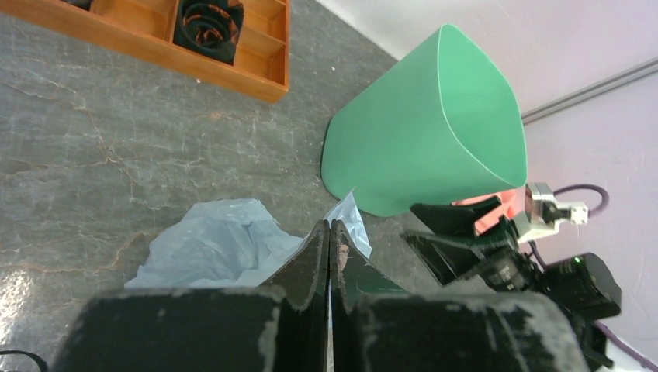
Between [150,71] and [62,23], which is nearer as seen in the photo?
[62,23]

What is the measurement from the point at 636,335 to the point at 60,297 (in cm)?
99.0

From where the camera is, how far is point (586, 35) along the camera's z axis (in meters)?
0.764

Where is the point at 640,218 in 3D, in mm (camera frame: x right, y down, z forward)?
(689, 71, 745)

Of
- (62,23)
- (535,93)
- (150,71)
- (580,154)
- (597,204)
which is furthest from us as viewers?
(535,93)

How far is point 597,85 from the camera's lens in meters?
0.885

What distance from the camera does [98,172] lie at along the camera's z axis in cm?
37.7

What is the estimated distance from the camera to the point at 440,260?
40.8 cm

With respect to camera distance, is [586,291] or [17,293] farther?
[586,291]

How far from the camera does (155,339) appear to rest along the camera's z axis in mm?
30

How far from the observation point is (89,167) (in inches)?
14.70

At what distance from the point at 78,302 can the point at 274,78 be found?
39.9 cm

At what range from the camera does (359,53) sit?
29.47 inches

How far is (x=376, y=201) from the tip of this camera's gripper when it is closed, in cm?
41.5

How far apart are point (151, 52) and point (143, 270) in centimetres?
27.5

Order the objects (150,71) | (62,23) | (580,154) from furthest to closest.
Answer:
1. (580,154)
2. (150,71)
3. (62,23)

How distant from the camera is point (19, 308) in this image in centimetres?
31.0

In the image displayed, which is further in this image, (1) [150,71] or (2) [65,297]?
(1) [150,71]

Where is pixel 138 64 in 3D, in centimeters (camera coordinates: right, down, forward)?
(-25.8, -16.2, 43.8)

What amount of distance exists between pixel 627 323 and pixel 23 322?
3.311 feet

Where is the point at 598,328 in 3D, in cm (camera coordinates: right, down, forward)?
(33.2, 17.8, 41.6)

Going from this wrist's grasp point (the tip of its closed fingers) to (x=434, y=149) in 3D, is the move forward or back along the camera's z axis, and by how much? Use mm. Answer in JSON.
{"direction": "forward", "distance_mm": 257}

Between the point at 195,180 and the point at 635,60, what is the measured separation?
1039 millimetres

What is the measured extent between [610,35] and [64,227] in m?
1.075

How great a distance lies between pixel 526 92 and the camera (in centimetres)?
94.2

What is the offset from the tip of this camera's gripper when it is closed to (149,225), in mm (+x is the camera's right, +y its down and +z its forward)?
(-217, 27, 245)

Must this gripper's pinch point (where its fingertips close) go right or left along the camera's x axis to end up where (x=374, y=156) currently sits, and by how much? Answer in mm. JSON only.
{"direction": "right", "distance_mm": 60}
